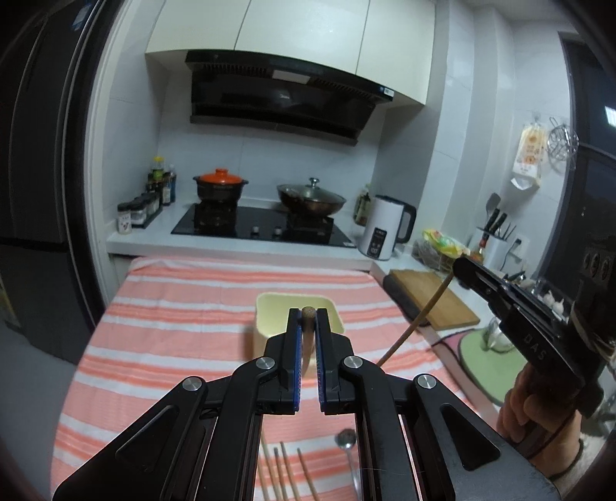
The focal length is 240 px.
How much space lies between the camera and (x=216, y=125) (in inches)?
41.73

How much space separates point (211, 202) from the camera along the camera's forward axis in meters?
0.947

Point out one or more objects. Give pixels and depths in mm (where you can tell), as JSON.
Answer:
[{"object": "striped counter", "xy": [193, 305], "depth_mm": 565}, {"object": "cream utensil box", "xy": [270, 320]}, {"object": "spoon", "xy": [349, 455], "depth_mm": 294}]

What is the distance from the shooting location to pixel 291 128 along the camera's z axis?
1.161 m

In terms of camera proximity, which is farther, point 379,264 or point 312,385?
point 379,264

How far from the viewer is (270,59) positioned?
2.230 ft

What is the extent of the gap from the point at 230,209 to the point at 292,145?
0.515 metres

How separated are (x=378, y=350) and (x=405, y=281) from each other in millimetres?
296

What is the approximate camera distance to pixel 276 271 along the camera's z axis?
0.786 meters

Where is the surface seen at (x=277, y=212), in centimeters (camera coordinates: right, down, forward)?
(-15.0, -22.7, 123.9)

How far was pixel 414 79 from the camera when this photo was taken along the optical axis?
80.2cm

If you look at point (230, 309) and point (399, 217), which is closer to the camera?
point (230, 309)

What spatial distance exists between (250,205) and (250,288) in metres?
0.702

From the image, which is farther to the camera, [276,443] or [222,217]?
[222,217]

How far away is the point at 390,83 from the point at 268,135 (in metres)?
0.683

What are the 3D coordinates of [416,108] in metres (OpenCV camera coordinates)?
(0.557, -0.737, 0.933)

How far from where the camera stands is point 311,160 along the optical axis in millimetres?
1267

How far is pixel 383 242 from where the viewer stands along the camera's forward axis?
896 millimetres
